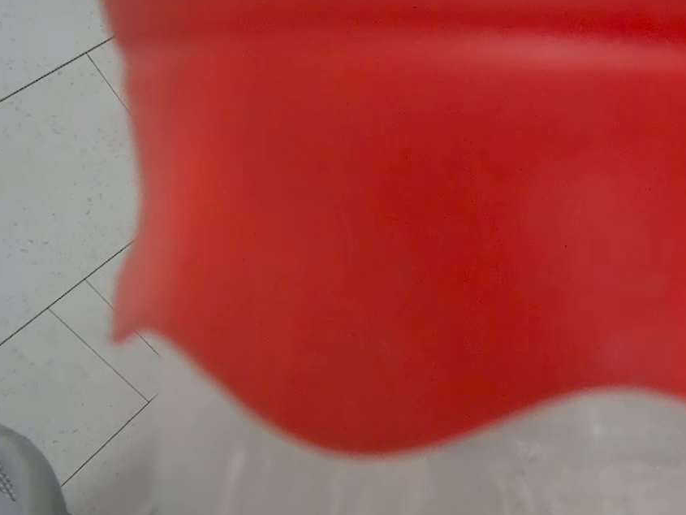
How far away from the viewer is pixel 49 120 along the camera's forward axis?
559mm

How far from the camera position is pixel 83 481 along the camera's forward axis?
588 millimetres

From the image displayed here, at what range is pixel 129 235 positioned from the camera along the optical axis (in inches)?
23.51

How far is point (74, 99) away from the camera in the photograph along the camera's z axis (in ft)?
1.864

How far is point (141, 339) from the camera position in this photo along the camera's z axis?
60.9 centimetres

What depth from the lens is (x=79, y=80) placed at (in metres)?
0.569

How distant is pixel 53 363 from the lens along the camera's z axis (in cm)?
57.0

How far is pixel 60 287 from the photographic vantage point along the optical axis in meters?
0.570

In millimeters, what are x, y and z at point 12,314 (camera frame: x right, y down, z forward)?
(-267, 52, 552)

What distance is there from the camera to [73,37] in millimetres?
564
